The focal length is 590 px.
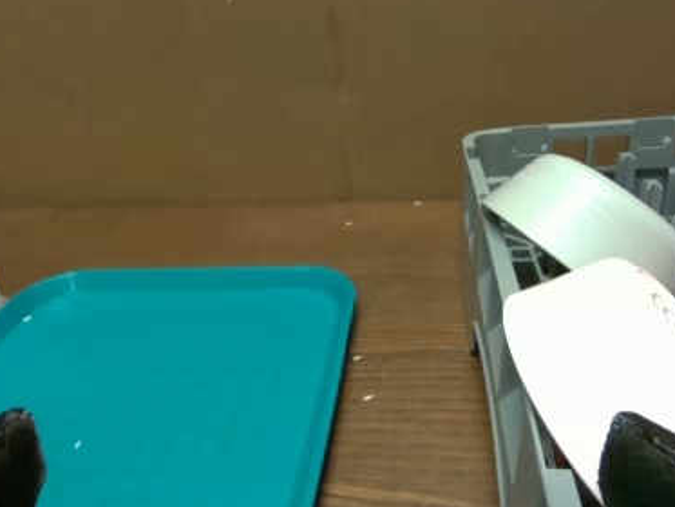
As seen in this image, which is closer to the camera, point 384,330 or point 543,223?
point 543,223

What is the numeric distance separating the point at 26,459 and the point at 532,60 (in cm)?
54.4

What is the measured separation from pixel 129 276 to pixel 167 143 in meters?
0.204

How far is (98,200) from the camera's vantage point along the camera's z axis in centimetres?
72.1

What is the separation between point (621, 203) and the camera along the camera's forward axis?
0.939ft

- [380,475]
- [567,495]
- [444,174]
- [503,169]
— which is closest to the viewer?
[567,495]

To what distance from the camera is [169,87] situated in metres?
0.626

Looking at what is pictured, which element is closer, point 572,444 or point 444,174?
point 572,444

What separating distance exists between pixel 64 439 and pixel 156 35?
0.418 meters

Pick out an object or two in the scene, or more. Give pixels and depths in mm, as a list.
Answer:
- grey rack (560, 136): 477 mm

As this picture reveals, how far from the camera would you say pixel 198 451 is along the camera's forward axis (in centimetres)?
34.4

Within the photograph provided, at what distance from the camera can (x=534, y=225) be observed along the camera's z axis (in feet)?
0.971

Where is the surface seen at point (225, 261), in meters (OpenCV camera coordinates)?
(-0.106, 0.007, 0.553)

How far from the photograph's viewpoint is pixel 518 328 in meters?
0.231

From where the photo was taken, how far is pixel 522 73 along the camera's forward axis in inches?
21.46

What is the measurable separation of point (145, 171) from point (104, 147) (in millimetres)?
57

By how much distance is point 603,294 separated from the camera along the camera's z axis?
0.748 feet

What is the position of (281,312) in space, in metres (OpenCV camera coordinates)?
(-0.044, 0.045, 0.460)
